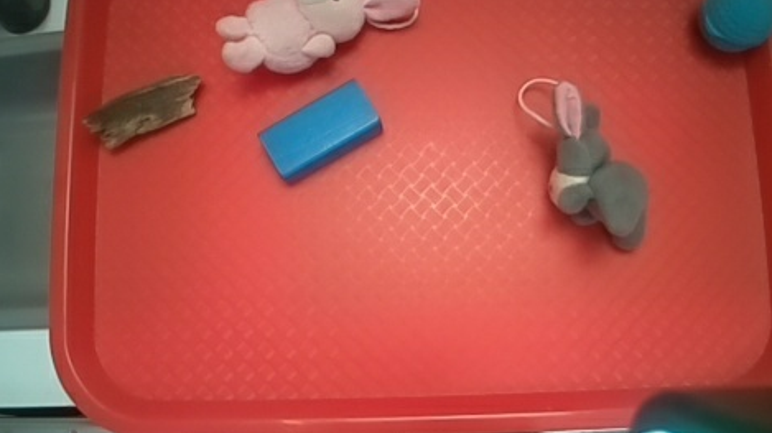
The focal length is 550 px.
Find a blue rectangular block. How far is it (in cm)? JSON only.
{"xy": [331, 125], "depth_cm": 30.9}
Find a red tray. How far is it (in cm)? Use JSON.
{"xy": [409, 290], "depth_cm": 31.3}
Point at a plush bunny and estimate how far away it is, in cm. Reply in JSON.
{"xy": [287, 30], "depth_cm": 30.3}
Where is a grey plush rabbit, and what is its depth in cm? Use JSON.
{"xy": [580, 178], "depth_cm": 29.4}
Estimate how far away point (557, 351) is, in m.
0.311
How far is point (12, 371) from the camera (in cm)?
31.4
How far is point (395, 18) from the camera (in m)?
0.325
